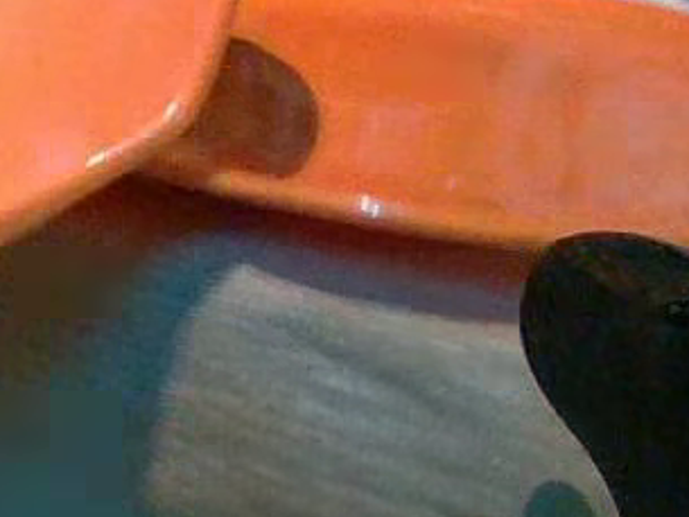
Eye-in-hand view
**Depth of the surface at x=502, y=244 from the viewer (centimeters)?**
roughly 16.2 centimetres

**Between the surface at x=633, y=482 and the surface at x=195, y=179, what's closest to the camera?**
the surface at x=633, y=482

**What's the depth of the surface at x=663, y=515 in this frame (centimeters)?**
roughly 8.6 centimetres

